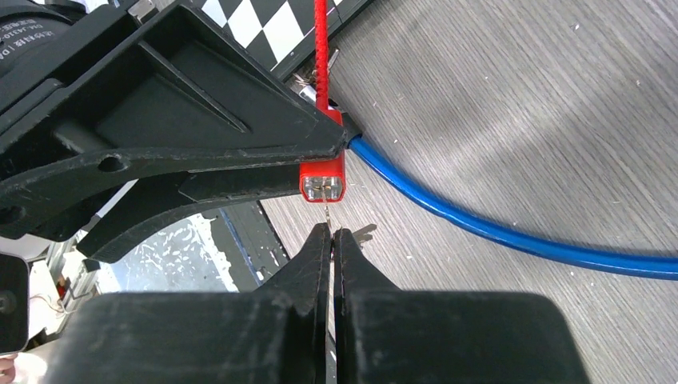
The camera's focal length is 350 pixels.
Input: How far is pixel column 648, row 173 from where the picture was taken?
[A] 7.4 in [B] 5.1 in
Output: [A] 7.4 in
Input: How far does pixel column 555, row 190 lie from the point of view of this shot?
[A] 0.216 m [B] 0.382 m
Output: [A] 0.216 m
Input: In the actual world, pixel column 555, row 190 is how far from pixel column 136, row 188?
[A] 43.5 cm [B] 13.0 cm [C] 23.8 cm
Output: [C] 23.8 cm
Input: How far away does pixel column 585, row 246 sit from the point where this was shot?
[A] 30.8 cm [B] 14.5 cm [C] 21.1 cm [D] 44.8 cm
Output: [C] 21.1 cm
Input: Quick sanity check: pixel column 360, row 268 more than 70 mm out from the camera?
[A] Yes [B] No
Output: [A] Yes
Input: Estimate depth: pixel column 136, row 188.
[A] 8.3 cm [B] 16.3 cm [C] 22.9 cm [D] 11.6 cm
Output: [B] 16.3 cm
